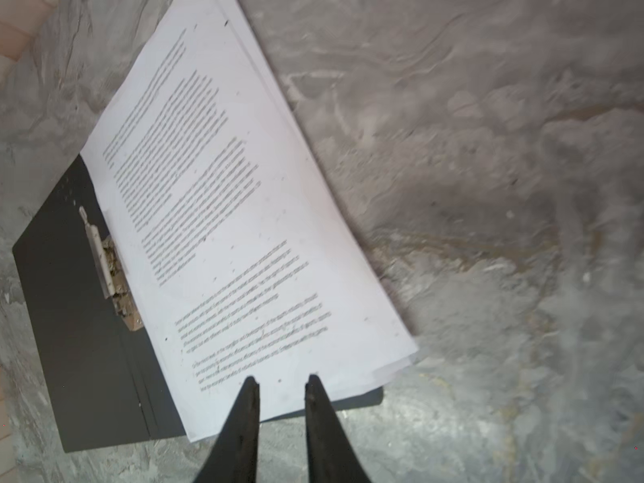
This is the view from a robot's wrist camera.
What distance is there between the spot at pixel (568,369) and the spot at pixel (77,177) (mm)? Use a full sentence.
Going straight from the spot at pixel (568,369) to the spot at pixel (77,177) covers 438mm.

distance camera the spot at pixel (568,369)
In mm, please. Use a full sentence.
Looking through the camera, the spot at pixel (568,369) is about 141mm away.

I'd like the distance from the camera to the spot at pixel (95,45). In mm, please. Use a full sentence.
The picture puts the spot at pixel (95,45) at a depth of 248mm.

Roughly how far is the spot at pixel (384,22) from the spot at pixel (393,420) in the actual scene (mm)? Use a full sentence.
The direct distance between the spot at pixel (384,22) and the spot at pixel (393,420) works out to 214mm.

